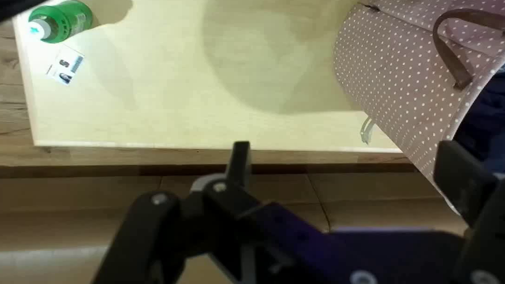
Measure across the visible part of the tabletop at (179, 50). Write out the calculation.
True span ~ 73.9 cm
Edge pixels: (17, 48), (331, 53)
Span in the image = sqrt((331 - 17)**2 + (53 - 48)**2) = 314 px
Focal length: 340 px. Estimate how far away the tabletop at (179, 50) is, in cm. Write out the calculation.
Depth = focal length * true span / span in the image = 340 * 73.9 / 314 = 80.0 cm
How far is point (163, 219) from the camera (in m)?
0.10
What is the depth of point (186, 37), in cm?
82.6
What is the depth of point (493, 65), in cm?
46.5
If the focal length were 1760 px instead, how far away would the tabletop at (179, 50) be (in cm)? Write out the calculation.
Depth = focal length * true span / span in the image = 1760 * 73.9 / 314 = 414.2 cm
